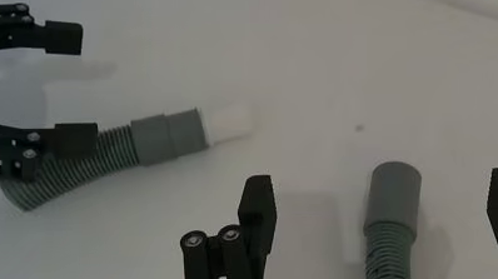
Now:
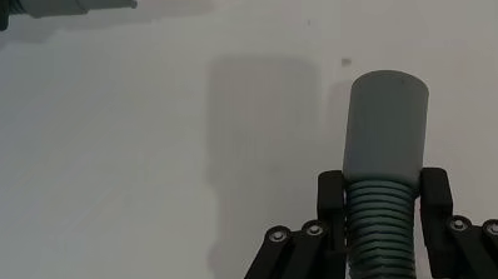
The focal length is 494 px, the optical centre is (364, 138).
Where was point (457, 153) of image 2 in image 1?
[429, 215]
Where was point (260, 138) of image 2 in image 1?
[294, 211]
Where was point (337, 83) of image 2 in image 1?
[344, 174]
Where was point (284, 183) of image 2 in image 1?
[311, 239]
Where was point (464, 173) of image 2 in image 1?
[435, 228]
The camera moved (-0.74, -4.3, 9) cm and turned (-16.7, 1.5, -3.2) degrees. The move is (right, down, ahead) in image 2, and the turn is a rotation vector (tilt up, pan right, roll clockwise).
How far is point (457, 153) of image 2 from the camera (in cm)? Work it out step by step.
In image 1: (429, 215)
Lens distortion: small
Without the rotation = (429, 215) rotated by (16.7, -1.5, 3.2) degrees = (415, 73)
Shift in y = 73 - 153 = -80 px
Pixels from centre = 73 - 138 = -65 px
Depth = (focal length * move down - pixels from centre * move ahead) / shift = (494 * (-4.3) - (-65) * 9) / (-80) = (-2124.2 - (-585)) / (-80) = -1539.2 / (-80) = 19.2 cm
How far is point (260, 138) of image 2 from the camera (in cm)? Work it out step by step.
In image 1: (294, 211)
Lens distortion: small
Without the rotation = (294, 211) rotated by (16.7, -1.5, 3.2) degrees = (281, 62)
Shift in y = 62 - 138 = -76 px
Pixels from centre = 62 - 138 = -76 px
Depth = (focal length * move down - pixels from centre * move ahead) / shift = (494 * (-4.3) - (-76) * 9) / (-76) = (-2124.2 - (-684)) / (-76) = -1440.2 / (-76) = 18.9 cm
